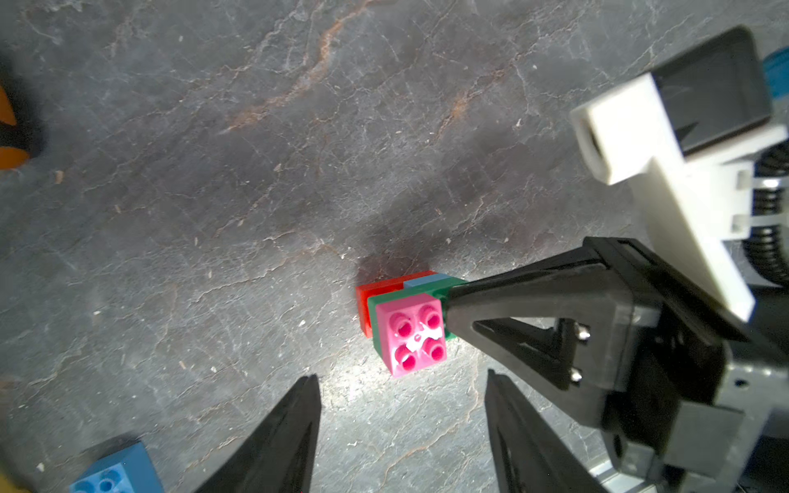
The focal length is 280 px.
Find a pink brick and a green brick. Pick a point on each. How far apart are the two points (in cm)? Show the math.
Pink brick: pixel (409, 317), depth ≈ 14.9 cm
Green brick: pixel (437, 288), depth ≈ 17.3 cm
Offset across the image ≈ 2.1 cm
Depth offset = 17.3 − 14.9 = 2.4 cm
Total distance = √(offset across the image² + depth offset²) = √(2.1² + 2.4²) = 3.2 cm
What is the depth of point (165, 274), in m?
0.198
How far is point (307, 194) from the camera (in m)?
0.211
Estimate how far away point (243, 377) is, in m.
0.209
